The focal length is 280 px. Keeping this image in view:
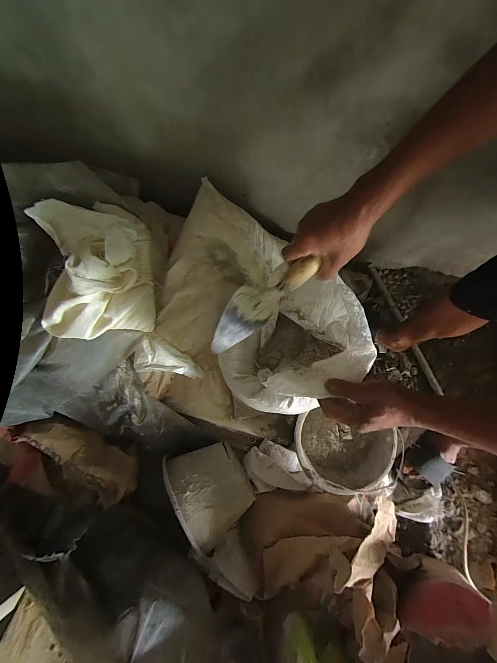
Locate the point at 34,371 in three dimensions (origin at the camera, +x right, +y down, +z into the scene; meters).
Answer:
(-0.505, 0.093, 0.670)

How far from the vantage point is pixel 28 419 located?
721mm

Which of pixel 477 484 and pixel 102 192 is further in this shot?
pixel 477 484

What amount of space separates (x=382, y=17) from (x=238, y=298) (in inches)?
17.69

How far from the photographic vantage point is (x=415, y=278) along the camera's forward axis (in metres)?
1.007

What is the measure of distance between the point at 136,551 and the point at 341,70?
1.123m

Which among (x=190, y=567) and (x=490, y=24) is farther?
(x=190, y=567)

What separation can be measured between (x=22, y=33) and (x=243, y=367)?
2.476ft

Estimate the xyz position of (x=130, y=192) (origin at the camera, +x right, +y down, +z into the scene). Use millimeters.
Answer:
(-318, -374, 764)

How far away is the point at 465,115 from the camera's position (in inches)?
10.87

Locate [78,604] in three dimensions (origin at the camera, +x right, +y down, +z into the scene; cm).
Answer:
(-37.2, 59.8, 62.1)

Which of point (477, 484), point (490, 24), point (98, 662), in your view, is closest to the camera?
point (490, 24)

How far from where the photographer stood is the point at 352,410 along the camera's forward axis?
40.0 cm

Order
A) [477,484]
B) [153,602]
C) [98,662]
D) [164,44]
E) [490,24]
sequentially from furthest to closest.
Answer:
[477,484] → [153,602] → [98,662] → [164,44] → [490,24]

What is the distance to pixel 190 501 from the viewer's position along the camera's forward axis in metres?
0.641

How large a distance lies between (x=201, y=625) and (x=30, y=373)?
2.146 ft

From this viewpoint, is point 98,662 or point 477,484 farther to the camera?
point 477,484

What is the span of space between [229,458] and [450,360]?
2.593ft

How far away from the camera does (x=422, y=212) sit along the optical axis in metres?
0.720

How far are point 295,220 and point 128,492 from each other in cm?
89.6

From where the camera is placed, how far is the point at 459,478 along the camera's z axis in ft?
2.774

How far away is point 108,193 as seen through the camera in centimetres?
65.8

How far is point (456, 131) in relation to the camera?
289 mm
